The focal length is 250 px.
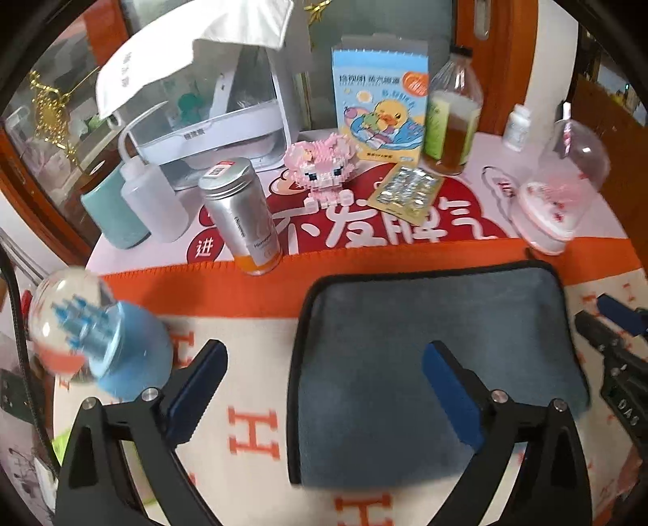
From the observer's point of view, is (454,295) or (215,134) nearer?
(454,295)

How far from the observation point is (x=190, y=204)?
0.34 meters

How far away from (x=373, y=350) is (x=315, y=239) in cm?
14.0

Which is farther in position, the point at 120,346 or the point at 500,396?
the point at 120,346

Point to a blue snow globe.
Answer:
[93, 328]

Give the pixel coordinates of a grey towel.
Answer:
(418, 310)

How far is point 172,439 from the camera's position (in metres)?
0.06

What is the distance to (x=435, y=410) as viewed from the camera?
159mm

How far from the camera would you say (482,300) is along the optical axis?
20.5 centimetres

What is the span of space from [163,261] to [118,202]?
0.369 feet

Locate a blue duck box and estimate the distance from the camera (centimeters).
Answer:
(381, 105), 26.5 centimeters

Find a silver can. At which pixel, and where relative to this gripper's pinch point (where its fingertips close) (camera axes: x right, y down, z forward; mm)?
(243,219), offset (-67, -82, 71)

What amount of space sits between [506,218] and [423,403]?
0.27 metres

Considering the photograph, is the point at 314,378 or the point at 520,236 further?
the point at 520,236

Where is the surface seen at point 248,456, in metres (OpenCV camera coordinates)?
(-0.064, 0.157, 0.165)

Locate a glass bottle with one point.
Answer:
(454,121)

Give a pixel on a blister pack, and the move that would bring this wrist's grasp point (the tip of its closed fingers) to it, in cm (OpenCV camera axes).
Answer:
(409,192), offset (11.2, -14.0, 16.5)

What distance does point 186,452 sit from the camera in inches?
6.50

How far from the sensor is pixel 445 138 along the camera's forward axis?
0.889 feet

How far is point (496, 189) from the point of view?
0.993 feet

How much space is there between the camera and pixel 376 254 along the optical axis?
25.7 cm

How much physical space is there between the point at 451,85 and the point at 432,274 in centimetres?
24.4

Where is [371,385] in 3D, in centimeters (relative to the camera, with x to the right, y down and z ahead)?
(3.8, 8.7, 17.8)
